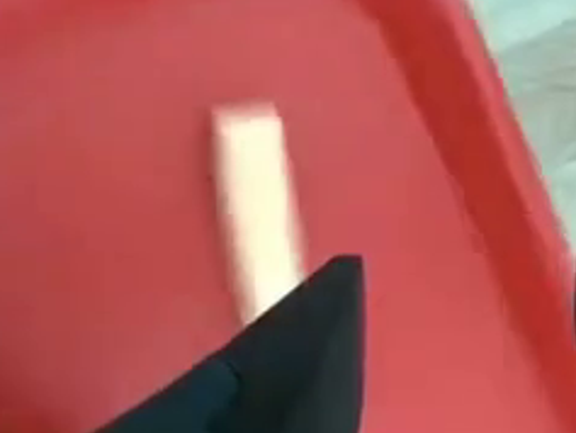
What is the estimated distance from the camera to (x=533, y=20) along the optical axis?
26.5 centimetres

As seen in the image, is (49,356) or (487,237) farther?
(487,237)

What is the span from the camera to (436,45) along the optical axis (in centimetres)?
24.8

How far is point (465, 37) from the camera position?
0.25m

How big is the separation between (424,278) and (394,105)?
0.06m

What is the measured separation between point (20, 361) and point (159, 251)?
0.147 feet

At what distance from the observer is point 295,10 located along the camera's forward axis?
24.0cm

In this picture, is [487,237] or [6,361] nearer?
[6,361]

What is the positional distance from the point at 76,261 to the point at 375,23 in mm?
115

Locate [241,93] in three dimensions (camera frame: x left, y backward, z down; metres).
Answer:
(0.013, -0.236, -0.037)

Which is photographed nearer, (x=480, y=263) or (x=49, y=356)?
(x=49, y=356)

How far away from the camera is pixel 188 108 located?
0.759 feet

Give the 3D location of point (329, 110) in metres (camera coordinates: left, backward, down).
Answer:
(-0.013, -0.244, -0.033)

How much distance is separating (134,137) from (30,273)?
45mm

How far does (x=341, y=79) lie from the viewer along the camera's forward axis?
0.24m

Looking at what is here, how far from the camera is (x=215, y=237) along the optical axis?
23.4 cm

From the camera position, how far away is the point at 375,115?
248 mm
